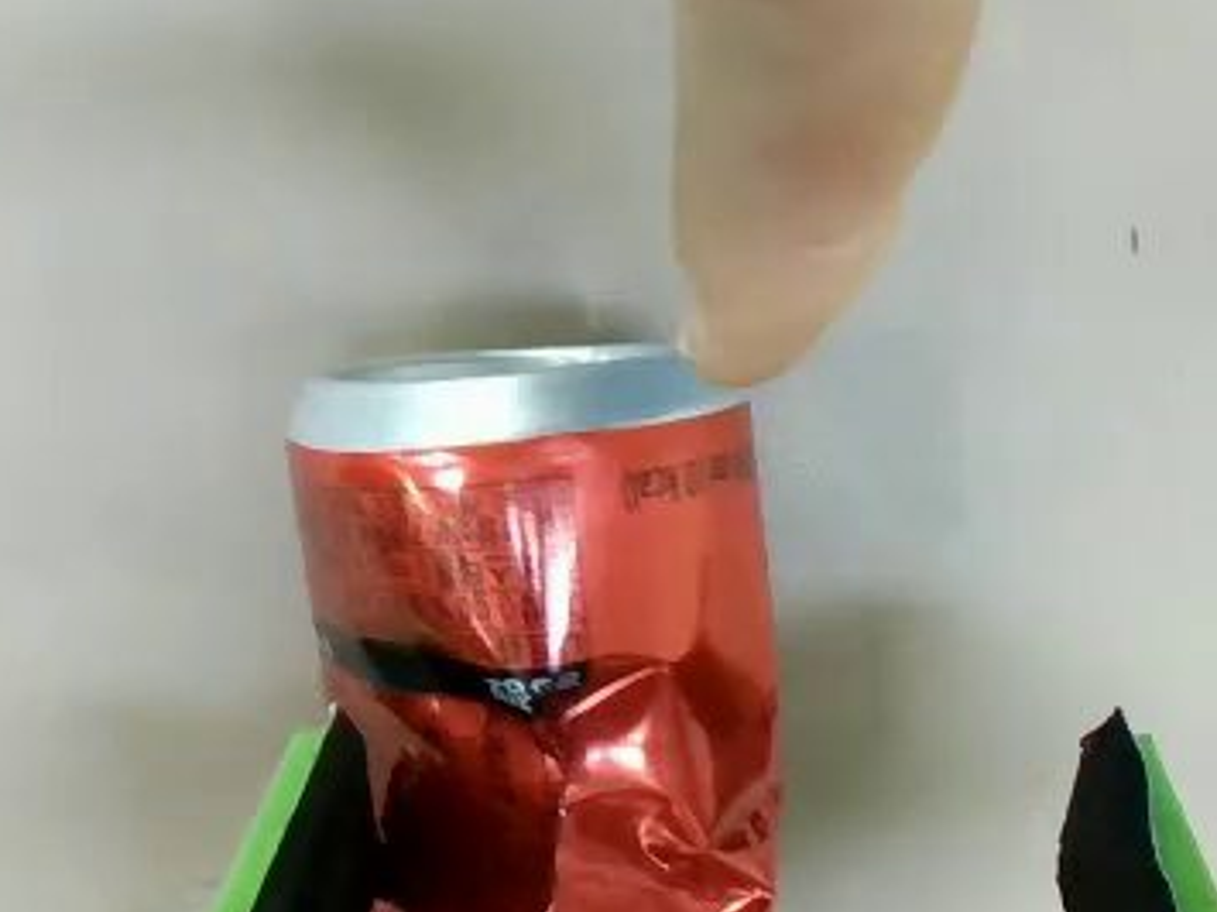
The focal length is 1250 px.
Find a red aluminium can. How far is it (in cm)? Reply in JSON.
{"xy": [529, 526], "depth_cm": 12.0}
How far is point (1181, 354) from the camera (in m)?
0.177
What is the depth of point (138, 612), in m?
0.155
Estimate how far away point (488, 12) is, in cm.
15.5
